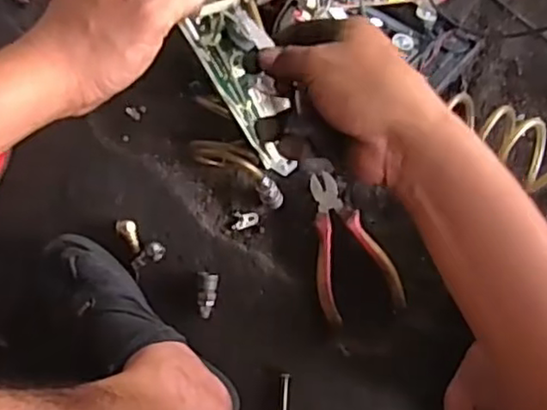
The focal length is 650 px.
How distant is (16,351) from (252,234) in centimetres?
30.8

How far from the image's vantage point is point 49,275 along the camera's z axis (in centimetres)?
76.0

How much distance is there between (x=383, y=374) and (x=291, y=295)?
13.4 cm

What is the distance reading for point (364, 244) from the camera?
711mm

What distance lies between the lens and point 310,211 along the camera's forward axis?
28.82 inches

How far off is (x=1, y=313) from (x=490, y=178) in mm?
643

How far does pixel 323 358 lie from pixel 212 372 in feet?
0.401

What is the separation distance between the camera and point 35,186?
0.796m

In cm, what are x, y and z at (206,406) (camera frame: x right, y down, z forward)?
(-6.4, 20.5, 65.4)

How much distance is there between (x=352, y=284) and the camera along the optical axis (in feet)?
2.340

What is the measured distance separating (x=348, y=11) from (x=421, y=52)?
95mm

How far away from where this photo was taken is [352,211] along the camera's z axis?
0.720 m

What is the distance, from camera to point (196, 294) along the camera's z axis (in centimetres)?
74.1

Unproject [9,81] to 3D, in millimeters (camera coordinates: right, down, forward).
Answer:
(-138, -65, 371)

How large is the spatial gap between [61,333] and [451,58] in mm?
521

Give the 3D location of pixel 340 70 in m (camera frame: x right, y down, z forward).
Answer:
(0.040, -0.076, 0.376)

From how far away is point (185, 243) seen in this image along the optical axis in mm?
759

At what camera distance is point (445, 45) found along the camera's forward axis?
2.330 feet

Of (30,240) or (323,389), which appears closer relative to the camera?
(323,389)
